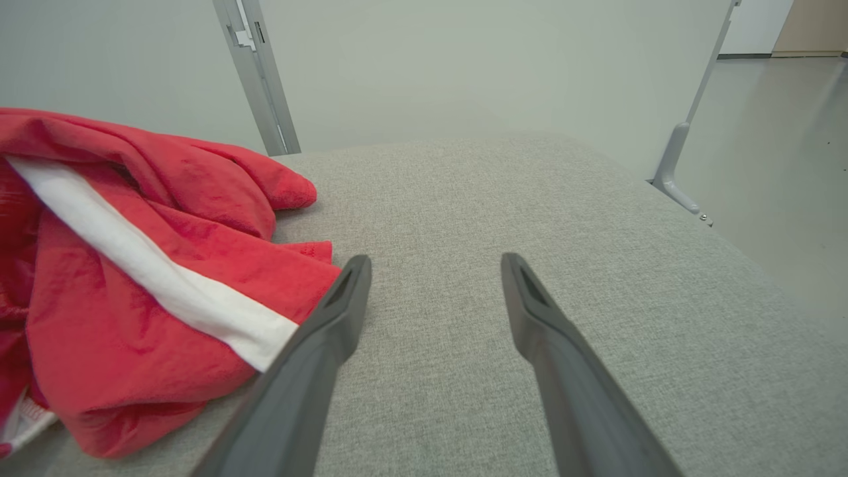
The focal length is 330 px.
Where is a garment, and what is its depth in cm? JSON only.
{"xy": [157, 295], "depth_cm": 15.1}
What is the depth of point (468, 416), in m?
0.166
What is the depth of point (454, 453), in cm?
15.4
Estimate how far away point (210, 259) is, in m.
0.177
